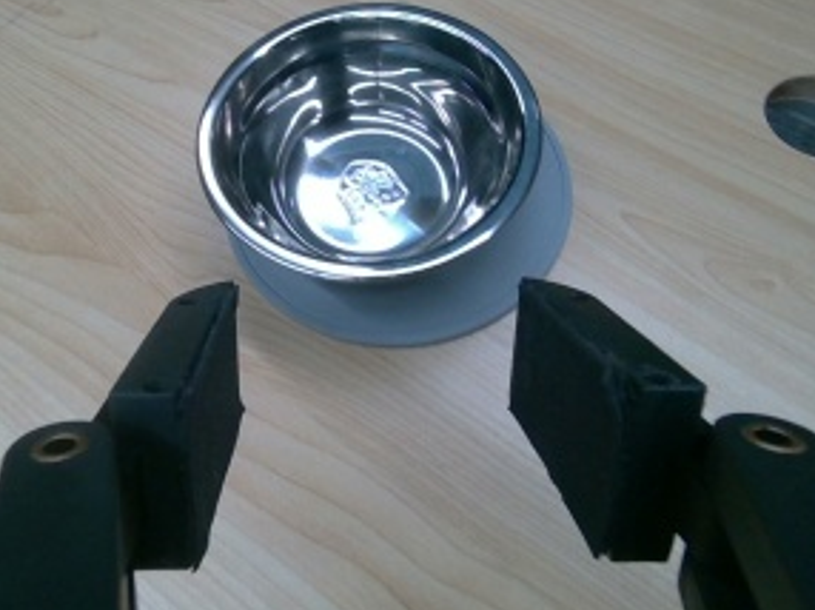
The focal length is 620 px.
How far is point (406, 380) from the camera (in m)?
0.25
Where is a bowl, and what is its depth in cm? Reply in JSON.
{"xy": [371, 123], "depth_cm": 30.0}
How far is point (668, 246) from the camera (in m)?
0.27
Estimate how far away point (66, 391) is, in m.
0.27
